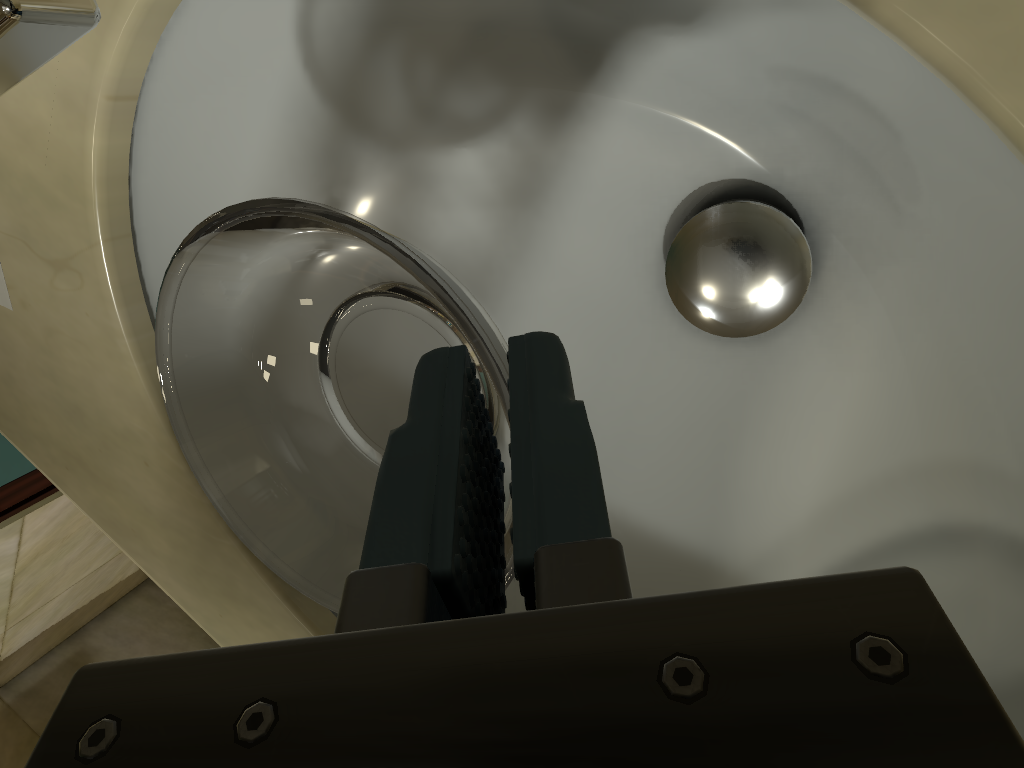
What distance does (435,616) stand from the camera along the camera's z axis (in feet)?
0.26

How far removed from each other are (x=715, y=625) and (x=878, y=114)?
0.22 m

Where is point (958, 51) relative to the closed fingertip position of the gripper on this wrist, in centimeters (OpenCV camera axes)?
(9.8, -7.8, 0.0)

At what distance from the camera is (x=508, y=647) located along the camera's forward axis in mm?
63

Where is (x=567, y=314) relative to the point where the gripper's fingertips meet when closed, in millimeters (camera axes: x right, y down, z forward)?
(33, -45, 211)

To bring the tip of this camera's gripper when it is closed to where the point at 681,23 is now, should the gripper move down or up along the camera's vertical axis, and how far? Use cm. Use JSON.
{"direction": "up", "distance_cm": 14.5}

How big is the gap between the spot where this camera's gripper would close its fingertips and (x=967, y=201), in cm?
18.8

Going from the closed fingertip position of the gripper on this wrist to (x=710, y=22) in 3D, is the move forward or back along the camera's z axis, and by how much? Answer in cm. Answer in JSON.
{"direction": "forward", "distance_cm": 9.5}

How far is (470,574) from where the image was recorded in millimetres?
91

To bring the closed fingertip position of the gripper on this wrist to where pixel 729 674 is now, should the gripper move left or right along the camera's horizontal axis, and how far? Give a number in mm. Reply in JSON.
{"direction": "right", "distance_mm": 22}

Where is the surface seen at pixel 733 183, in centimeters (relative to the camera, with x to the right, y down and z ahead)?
(10.3, -9.4, 28.3)

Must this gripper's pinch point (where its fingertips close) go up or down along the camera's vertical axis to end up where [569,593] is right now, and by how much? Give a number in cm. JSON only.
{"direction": "down", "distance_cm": 2.0}

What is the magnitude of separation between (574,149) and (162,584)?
374 mm

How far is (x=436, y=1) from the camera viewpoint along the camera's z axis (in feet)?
0.83

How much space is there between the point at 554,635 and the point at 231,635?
398 millimetres

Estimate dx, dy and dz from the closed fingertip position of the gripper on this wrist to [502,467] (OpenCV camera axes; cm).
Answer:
(-0.1, 1.4, 0.7)

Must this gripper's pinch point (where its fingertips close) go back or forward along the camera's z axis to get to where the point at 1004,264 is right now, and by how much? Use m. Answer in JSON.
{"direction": "forward", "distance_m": 0.080}

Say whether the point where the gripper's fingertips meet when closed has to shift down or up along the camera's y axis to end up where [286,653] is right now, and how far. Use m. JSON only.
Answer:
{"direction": "down", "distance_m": 0.025}

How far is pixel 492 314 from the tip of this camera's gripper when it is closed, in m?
0.23

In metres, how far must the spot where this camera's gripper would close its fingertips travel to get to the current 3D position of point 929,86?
0.15
